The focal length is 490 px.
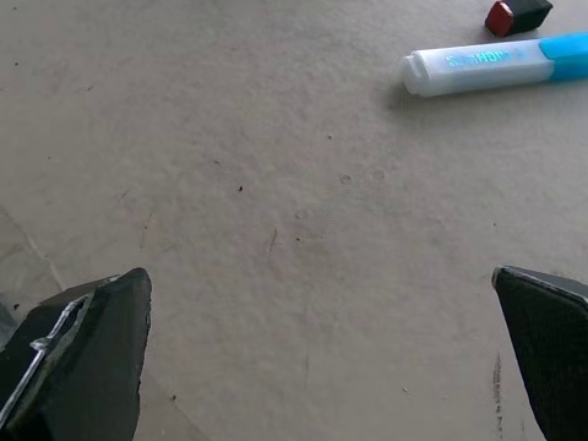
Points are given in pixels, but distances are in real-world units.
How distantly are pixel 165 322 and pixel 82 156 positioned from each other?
82mm

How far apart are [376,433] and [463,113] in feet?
0.507

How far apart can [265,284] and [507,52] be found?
0.574 feet

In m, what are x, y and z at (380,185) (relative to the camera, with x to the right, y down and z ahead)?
(0.036, -0.015, 0.208)

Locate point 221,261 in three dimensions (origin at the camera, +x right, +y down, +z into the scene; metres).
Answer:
(-0.027, 0.015, 0.179)

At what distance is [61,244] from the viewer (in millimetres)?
173

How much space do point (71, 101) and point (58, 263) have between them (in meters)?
0.081

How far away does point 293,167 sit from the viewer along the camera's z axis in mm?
206

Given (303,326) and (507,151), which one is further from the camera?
(507,151)

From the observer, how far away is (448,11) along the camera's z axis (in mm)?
273

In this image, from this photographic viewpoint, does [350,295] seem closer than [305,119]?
Yes

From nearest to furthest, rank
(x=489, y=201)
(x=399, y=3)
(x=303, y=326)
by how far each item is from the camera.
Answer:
(x=303, y=326) < (x=489, y=201) < (x=399, y=3)

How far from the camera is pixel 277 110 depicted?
0.221 metres

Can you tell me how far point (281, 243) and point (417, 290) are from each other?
0.054m

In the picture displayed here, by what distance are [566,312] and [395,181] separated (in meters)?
0.135

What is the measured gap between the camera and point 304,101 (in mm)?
227

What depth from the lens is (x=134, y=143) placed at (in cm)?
20.2

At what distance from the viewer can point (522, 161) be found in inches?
8.91

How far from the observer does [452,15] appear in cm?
27.1

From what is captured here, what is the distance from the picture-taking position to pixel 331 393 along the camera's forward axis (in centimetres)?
15.9

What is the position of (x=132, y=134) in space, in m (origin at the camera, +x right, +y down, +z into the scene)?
(-0.069, -0.037, 0.204)

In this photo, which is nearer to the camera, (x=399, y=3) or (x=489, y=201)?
(x=489, y=201)

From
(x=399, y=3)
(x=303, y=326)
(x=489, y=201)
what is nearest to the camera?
(x=303, y=326)
